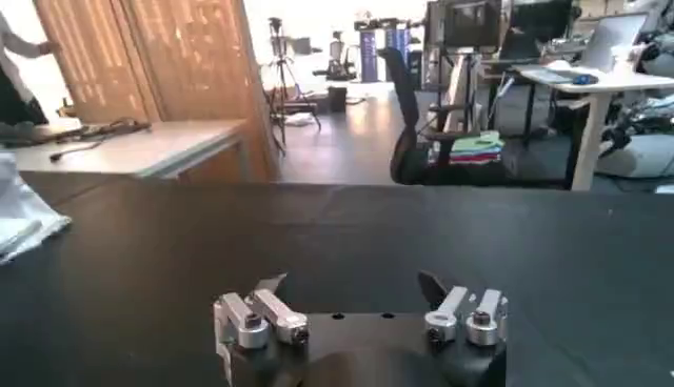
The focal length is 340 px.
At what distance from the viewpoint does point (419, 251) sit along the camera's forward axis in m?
0.45

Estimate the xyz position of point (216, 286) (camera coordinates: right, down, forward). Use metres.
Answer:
(-0.151, 0.108, 0.420)

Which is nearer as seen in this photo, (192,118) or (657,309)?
(657,309)

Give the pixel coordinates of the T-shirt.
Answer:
(21,215)

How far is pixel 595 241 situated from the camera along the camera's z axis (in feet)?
1.42

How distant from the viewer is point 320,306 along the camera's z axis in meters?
0.38

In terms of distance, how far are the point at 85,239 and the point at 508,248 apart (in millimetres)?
660

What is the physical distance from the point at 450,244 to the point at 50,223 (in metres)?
0.67

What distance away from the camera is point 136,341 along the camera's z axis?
1.151ft

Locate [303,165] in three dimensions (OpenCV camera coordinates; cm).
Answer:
(-34.0, -31.3, 328.6)

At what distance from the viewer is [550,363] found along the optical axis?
29.0 cm

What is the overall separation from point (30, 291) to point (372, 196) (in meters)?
0.51

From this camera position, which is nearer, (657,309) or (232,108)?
(657,309)

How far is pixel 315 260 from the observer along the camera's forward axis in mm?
456

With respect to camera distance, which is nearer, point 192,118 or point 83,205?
point 83,205

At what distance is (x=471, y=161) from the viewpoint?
5.015 ft

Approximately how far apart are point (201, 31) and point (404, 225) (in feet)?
4.38

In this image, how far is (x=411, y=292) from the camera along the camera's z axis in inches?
15.08
